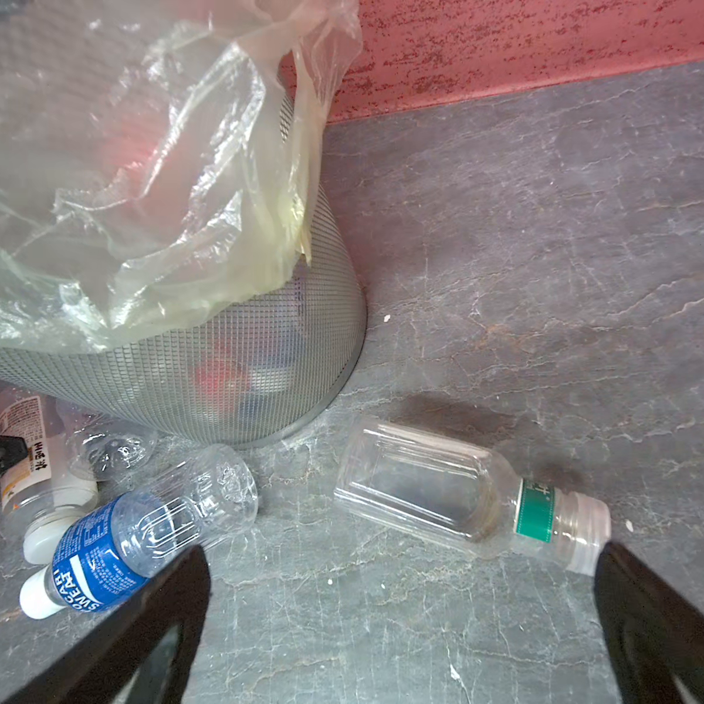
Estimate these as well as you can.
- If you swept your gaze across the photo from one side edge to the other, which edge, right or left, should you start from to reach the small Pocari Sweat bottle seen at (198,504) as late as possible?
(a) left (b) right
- b
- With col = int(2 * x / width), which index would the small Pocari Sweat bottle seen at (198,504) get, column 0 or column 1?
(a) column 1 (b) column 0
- b
